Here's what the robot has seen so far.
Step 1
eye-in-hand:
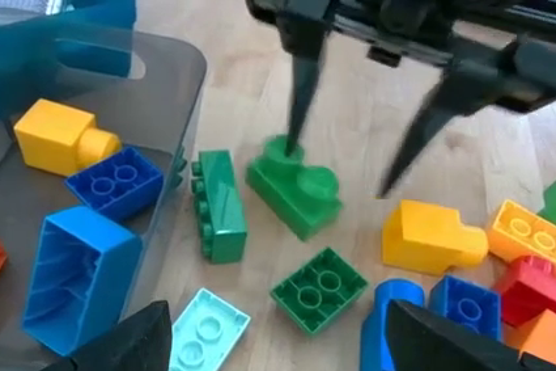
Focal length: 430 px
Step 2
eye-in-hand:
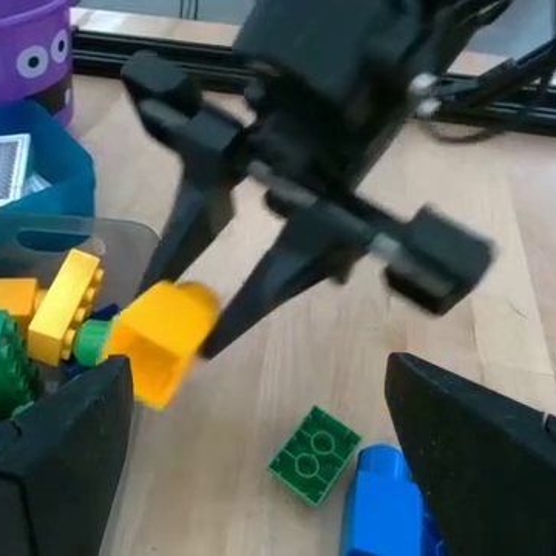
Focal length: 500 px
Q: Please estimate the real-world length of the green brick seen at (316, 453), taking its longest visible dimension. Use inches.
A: 1.8 inches
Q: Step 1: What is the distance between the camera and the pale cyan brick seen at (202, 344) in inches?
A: 8.5 inches
